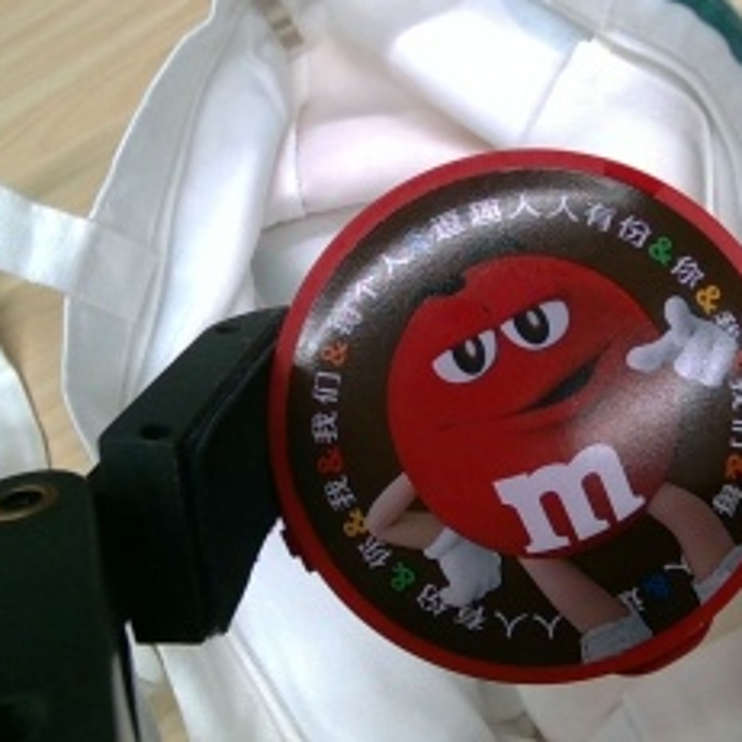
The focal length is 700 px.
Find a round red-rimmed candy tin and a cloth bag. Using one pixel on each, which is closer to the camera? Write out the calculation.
Round red-rimmed candy tin: at (538, 380), depth ≈ 7.2 cm
Cloth bag: at (358, 75), depth ≈ 28.7 cm
Depths: 7.2 < 28.7
Closer: round red-rimmed candy tin
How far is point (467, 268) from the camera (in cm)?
7.3
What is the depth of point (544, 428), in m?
0.07
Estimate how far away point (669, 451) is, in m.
0.07
